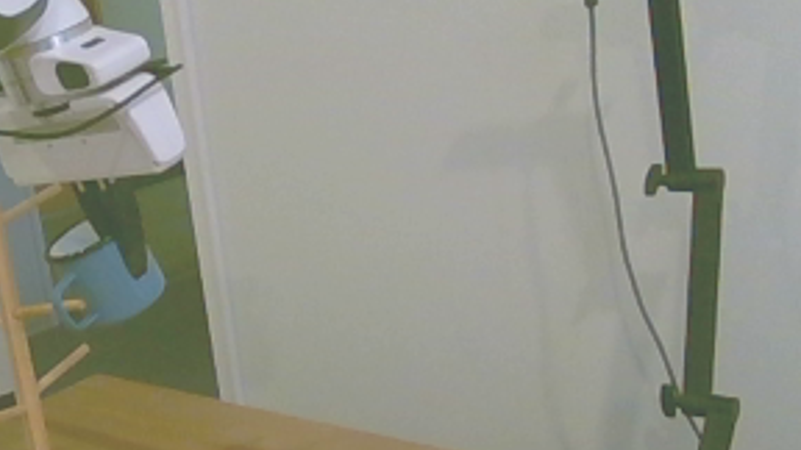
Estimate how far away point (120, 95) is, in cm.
83.9
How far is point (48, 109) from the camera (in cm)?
89.2
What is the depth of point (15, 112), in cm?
93.5
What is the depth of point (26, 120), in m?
0.932
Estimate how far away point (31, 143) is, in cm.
94.3
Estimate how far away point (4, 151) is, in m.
0.971
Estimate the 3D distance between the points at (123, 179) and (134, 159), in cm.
5.5
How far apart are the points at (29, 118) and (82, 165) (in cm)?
6.3
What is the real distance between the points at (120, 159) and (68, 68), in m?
0.086
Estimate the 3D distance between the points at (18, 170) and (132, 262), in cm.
13.4
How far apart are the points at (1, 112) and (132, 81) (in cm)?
15.7
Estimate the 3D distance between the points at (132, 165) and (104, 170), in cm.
3.6
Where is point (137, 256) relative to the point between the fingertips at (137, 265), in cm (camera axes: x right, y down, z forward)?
0.1, -0.7, -1.3
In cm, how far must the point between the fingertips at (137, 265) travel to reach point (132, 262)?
1.6
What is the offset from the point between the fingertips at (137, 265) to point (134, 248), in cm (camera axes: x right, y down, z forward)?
0.0, -1.5, -1.7
